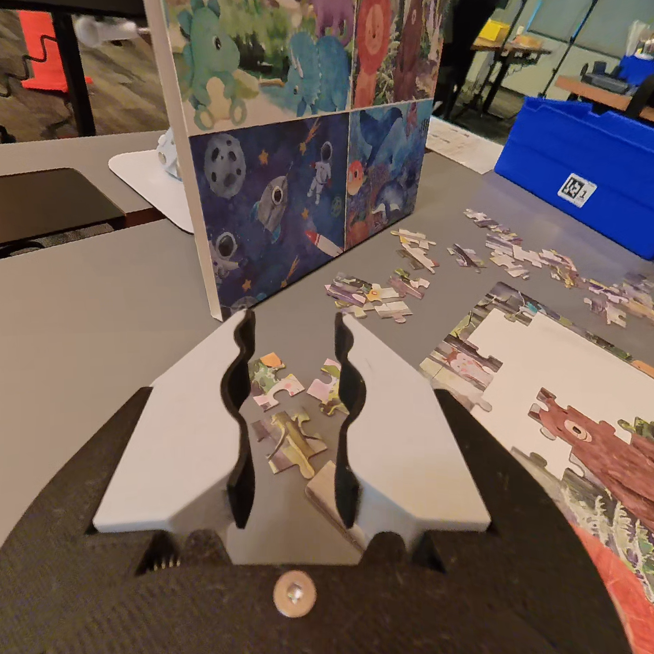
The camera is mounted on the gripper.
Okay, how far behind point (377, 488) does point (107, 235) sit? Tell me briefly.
20.7 centimetres more distance.
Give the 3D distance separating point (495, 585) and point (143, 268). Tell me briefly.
Close to 27.6 centimetres.
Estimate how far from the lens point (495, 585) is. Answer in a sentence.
I'd say 5.4 centimetres.
